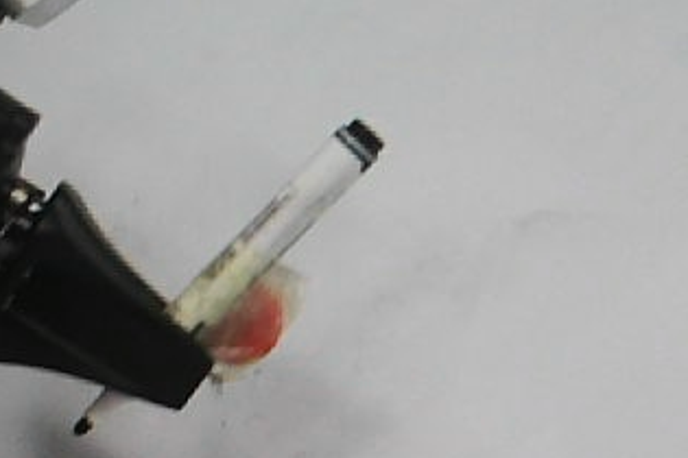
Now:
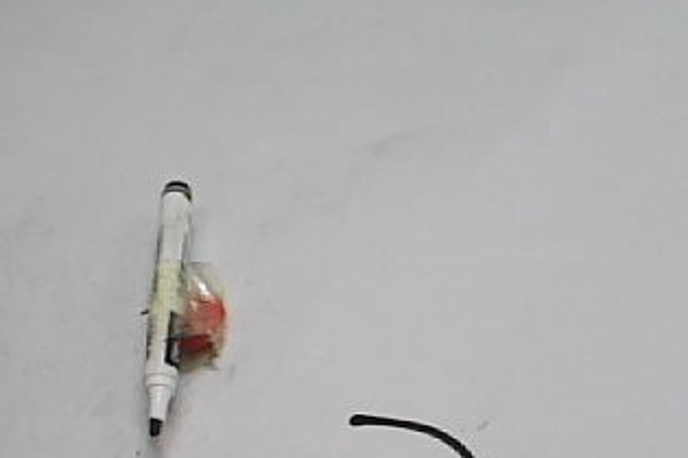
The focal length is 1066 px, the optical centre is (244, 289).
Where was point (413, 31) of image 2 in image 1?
[581, 66]
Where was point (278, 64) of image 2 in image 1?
[414, 78]
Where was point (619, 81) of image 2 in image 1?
out of view
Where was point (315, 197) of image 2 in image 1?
[441, 271]
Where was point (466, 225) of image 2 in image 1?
[617, 355]
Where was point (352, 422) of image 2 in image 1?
out of view
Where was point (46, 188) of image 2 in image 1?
[144, 187]
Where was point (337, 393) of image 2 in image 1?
out of view
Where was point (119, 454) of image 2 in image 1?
out of view
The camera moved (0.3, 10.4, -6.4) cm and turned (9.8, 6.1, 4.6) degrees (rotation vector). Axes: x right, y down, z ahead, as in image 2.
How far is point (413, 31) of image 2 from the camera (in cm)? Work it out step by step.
Match in image 1: (581, 66)
Lens distortion: small
Without the rotation = (581, 66) rotated by (-9.8, -6.1, -4.6) degrees = (443, 234)
Shift in y = 234 - 31 = 203 px
Pixels from centre = 234 - 289 = -55 px
Depth = (focal length * move down - pixels from centre * move ahead) / shift = (1066 * 10.4 - (-55) * (-6.4)) / 203 = (11086.4 - 352) / 203 = 10734.4 / 203 = 52.9 cm
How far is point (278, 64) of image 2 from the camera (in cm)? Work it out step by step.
Match in image 1: (414, 78)
Lens distortion: small
Without the rotation = (414, 78) rotated by (-9.8, -6.1, -4.6) degrees = (287, 256)
Shift in y = 256 - 64 = 192 px
Pixels from centre = 256 - 289 = -33 px
Depth = (focal length * move down - pixels from centre * move ahead) / shift = (1066 * 10.4 - (-33) * (-6.4)) / 192 = (11086.4 - 211.2) / 192 = 10875.2 / 192 = 56.6 cm
